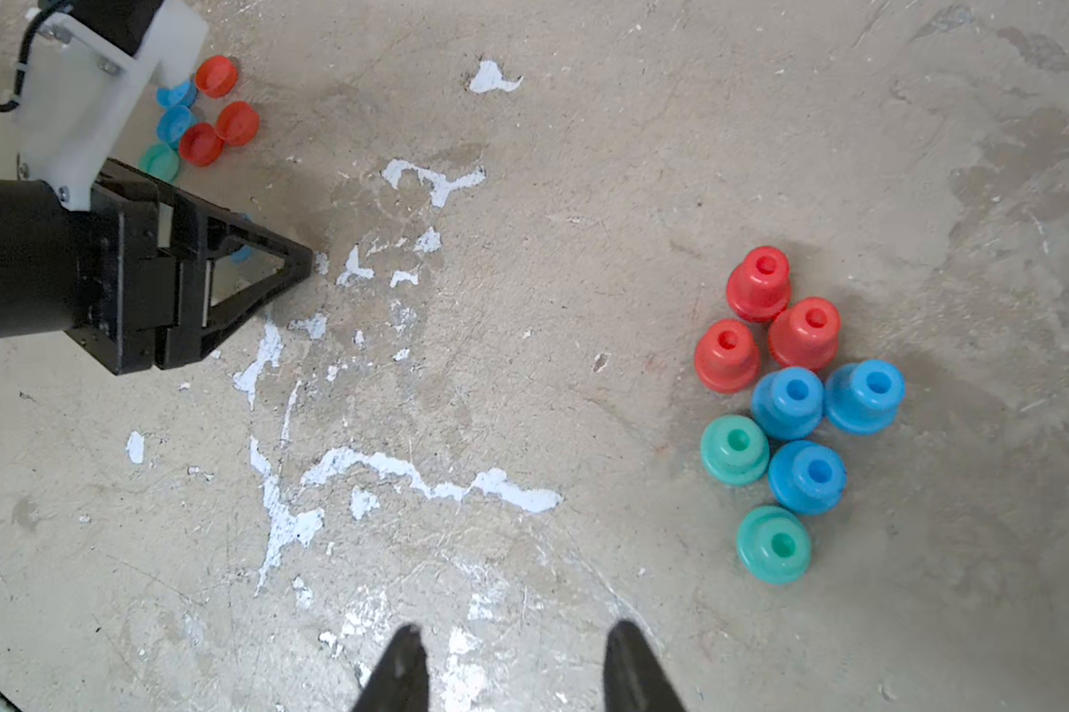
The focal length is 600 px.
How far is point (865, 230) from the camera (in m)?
0.265
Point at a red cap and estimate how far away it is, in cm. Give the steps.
Position in the image: (728, 357)
Endpoints: (696, 371), (756, 345)
Span in the image = √((756 - 696)² + (371 - 345)²) = 65 px
Physical span ≈ 2.6 cm
Distance = focal length · physical span / span in the image = 600 · 2.6 / 65 = 24.0 cm
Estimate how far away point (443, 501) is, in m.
0.276
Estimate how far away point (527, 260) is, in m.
0.301
